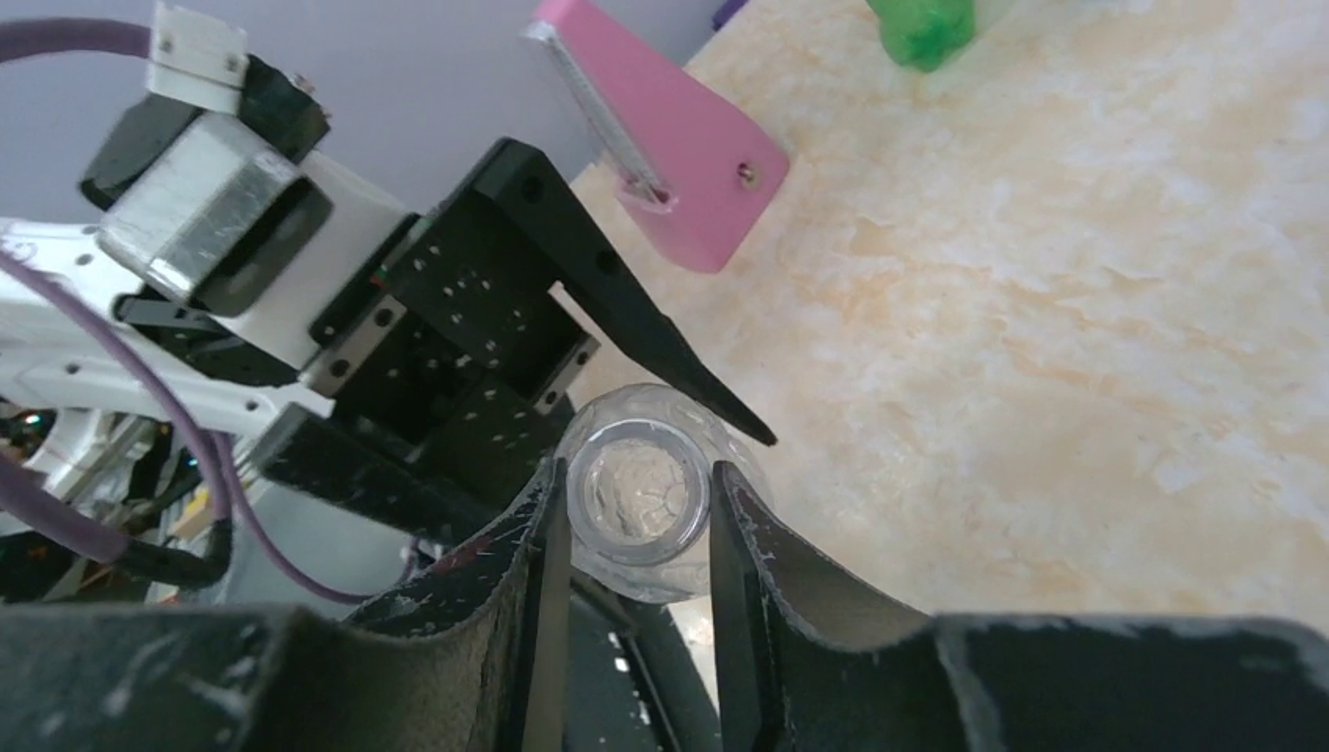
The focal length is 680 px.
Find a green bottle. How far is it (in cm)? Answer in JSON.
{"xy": [934, 35], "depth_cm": 45.0}
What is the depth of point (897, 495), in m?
0.36
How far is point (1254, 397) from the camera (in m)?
0.29
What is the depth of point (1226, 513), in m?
0.28
